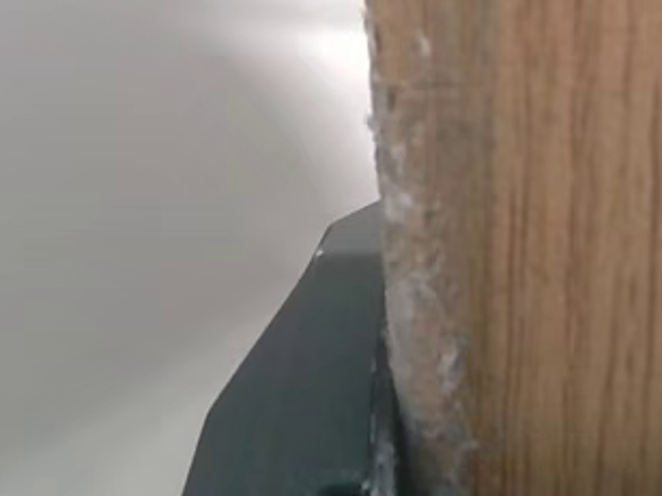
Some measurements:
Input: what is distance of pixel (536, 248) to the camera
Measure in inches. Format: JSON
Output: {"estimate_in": 2.2}
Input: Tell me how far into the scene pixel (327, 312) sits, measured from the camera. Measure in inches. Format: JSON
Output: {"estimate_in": 2.8}
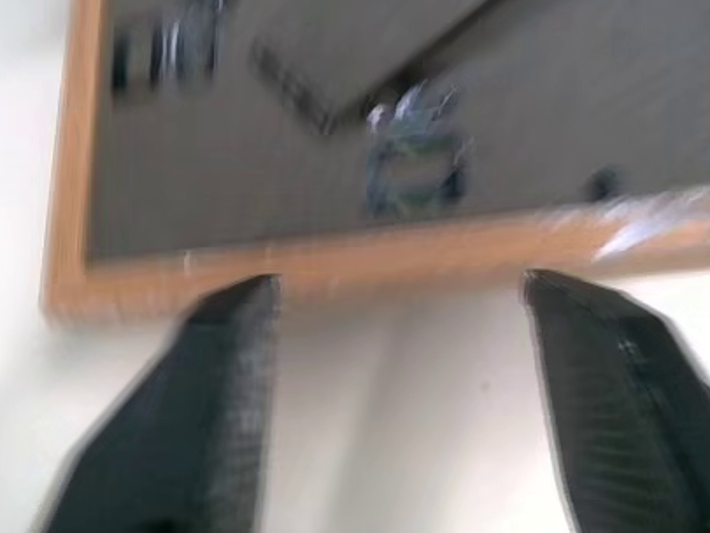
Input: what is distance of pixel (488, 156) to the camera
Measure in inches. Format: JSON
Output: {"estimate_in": 5.1}
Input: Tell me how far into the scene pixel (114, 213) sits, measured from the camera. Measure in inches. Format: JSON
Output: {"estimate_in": 6.1}
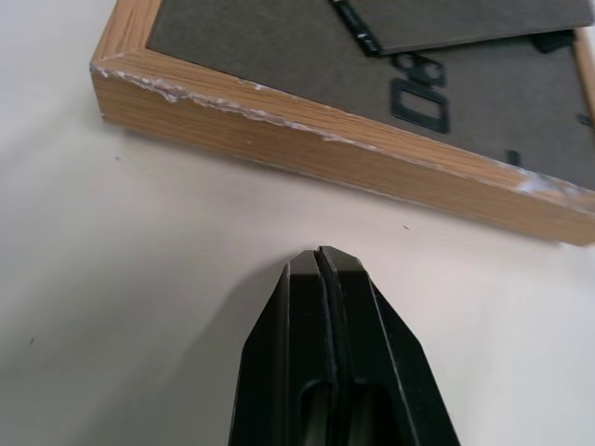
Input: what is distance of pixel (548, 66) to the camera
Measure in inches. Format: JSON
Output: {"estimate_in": 6.2}
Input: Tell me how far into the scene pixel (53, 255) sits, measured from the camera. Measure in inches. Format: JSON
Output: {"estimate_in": 3.6}
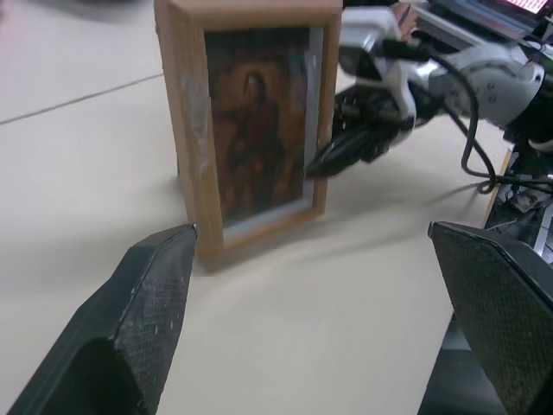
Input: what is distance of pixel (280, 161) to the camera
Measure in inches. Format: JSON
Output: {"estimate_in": 9.5}
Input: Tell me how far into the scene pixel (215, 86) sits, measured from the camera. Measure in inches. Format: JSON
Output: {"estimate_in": 7.5}
